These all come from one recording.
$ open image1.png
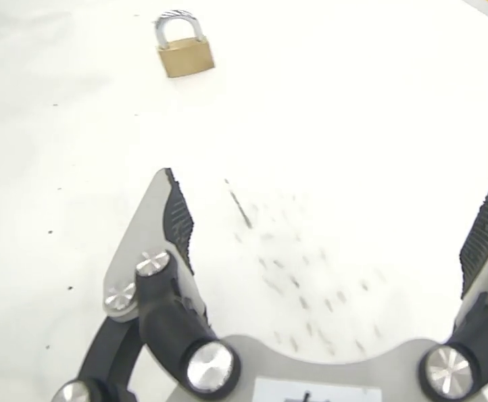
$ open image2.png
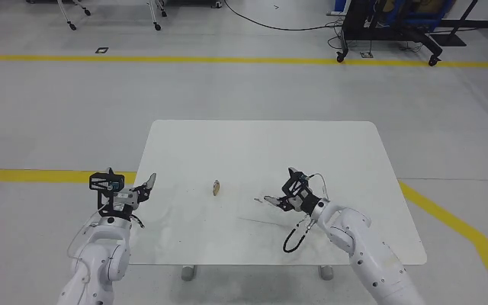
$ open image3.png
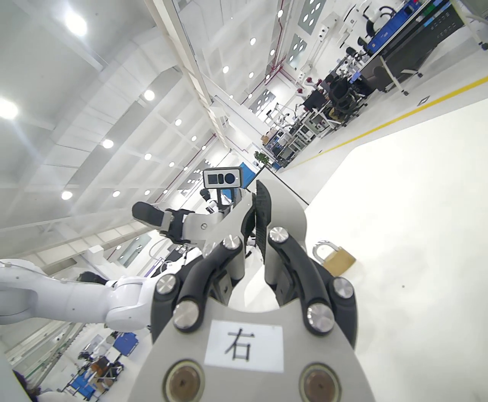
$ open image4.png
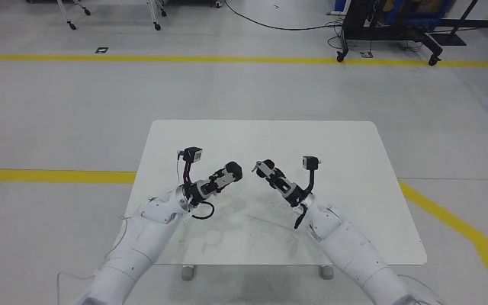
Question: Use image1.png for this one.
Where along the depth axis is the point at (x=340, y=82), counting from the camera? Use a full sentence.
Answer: The point at (x=340, y=82) appears at a camera distance of 293 mm.

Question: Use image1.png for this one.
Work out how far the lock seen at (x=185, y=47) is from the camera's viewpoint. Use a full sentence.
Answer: Measured from the camera, the lock seen at (x=185, y=47) is 292 mm away.

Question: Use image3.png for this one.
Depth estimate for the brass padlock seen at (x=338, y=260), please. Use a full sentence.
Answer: The brass padlock seen at (x=338, y=260) is at a depth of 284 mm.

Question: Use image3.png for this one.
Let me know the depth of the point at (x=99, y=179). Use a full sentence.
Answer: Measured from the camera, the point at (x=99, y=179) is 3829 mm away.

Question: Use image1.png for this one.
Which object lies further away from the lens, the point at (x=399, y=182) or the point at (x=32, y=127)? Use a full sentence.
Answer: Comparing how far the point at (x=399, y=182) and the point at (x=32, y=127) are from the camera, the farther is the point at (x=32, y=127).

